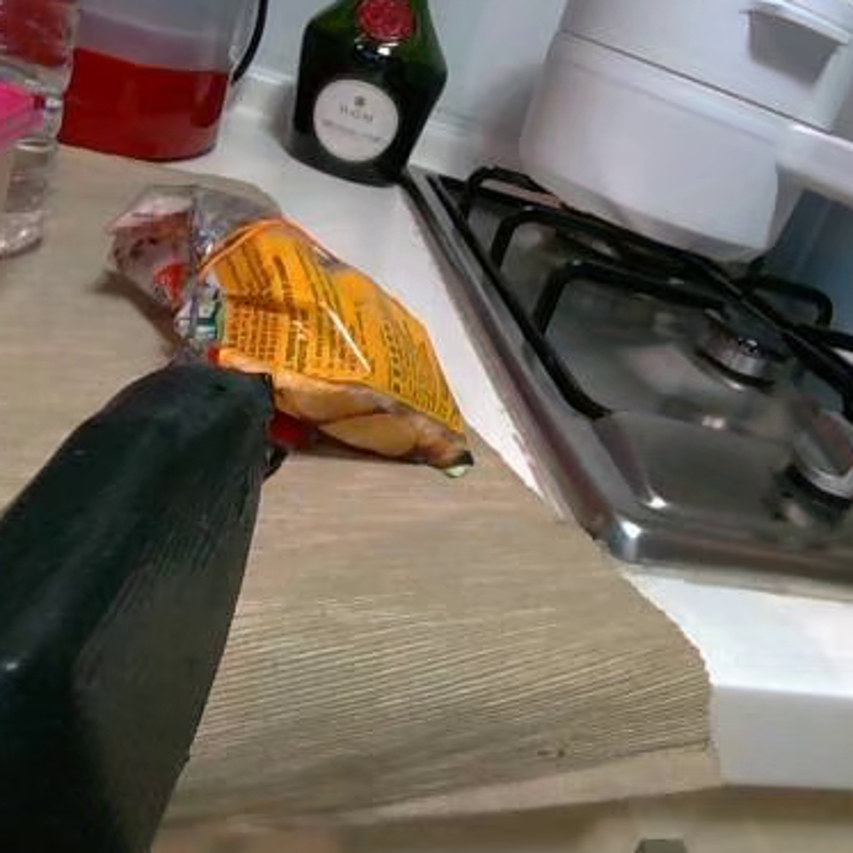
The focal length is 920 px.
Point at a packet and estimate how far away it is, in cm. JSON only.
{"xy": [261, 303], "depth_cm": 26.3}
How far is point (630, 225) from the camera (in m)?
0.560
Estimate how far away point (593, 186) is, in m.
0.559
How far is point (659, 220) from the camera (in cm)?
55.3
